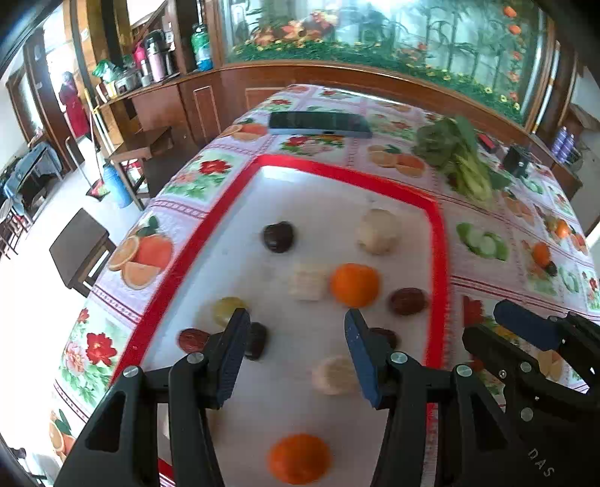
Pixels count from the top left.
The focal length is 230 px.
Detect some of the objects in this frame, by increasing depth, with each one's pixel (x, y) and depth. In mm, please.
1. dark brown date: [190, 340], 140 mm
2. dark brown date: [257, 339], 142 mm
3. dark brown date: [393, 339], 144 mm
4. green olive: [223, 309], 151 mm
5. orange tangerine: [355, 285], 152 mm
6. dark brown date: [407, 301], 157 mm
7. white tray with red rim: [280, 213], 225 mm
8. green leafy vegetable: [448, 145], 251 mm
9. brown wooden stool: [143, 145], 940 mm

